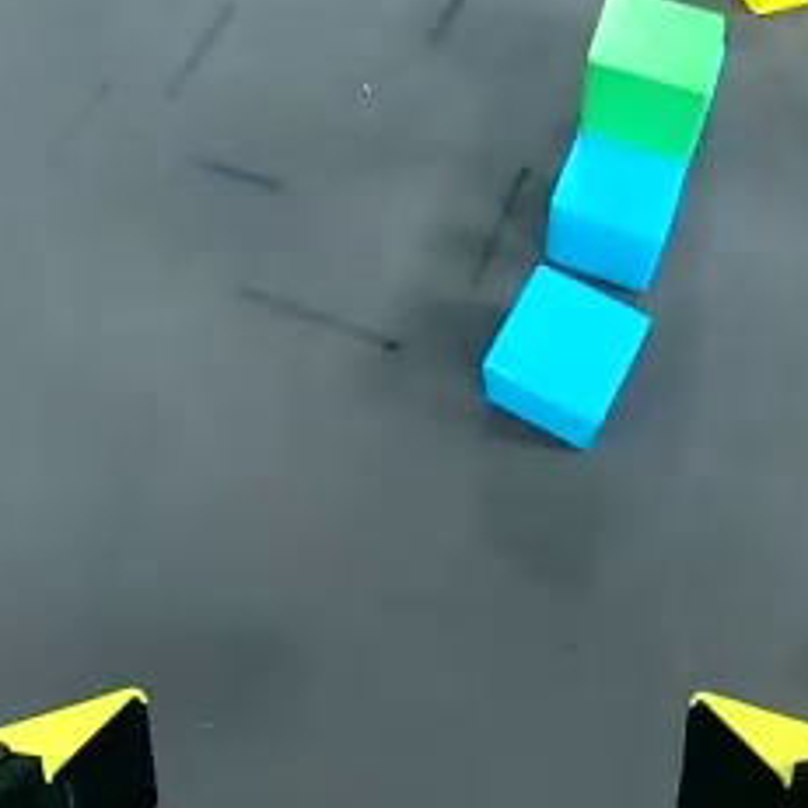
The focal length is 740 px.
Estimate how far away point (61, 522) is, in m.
0.202
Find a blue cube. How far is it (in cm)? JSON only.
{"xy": [564, 351], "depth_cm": 16.6}
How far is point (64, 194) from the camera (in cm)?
23.1
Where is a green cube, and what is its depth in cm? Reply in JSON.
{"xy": [655, 50], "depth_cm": 14.9}
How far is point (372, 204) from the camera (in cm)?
21.4
